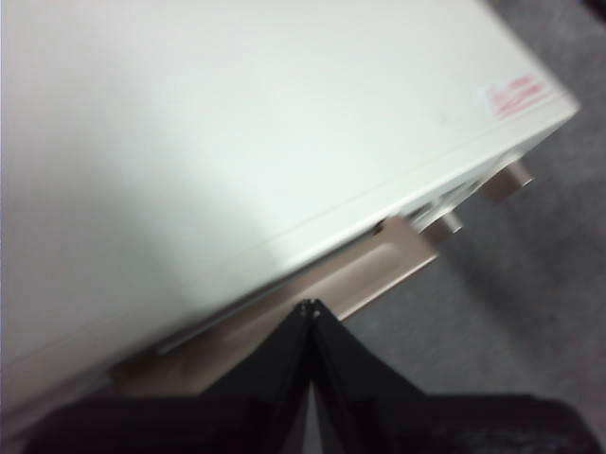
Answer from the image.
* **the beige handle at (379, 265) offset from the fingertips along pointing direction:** 2.2 in
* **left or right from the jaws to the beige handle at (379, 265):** right
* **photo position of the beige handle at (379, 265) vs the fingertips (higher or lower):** higher
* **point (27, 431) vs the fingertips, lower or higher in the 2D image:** lower
